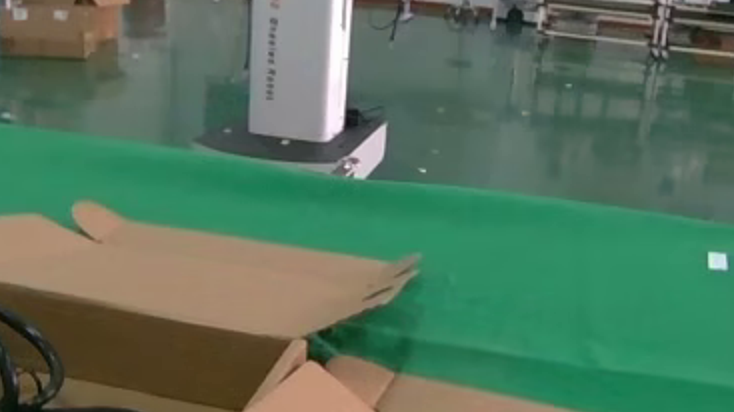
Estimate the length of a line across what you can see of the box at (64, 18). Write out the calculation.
Real span ~ 72.4 cm
Edge pixels: (3, 17), (119, 20)
Span in the image = sqrt((119 - 3)**2 + (20 - 17)**2) = 116 px
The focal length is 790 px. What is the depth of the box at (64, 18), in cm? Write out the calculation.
Distance from the camera = focal length * real span / span in the image = 790 * 72.4 / 116 = 493.1 cm
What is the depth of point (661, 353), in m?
0.539
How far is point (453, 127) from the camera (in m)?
3.925
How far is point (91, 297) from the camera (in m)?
0.465
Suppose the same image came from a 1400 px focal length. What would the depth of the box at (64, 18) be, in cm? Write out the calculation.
Distance from the camera = focal length * real span / span in the image = 1400 * 72.4 / 116 = 873.8 cm
